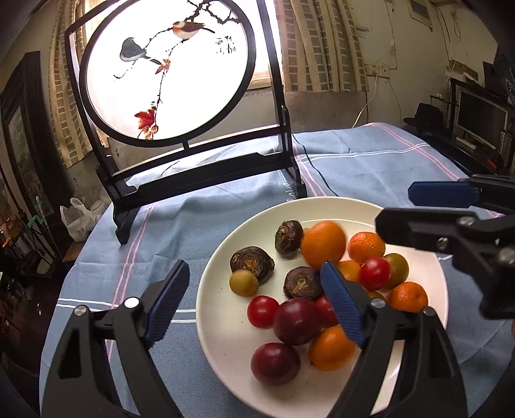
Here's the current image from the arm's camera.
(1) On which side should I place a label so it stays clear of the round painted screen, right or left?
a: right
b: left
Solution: a
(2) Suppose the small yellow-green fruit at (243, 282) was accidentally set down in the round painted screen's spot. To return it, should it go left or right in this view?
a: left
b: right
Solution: b
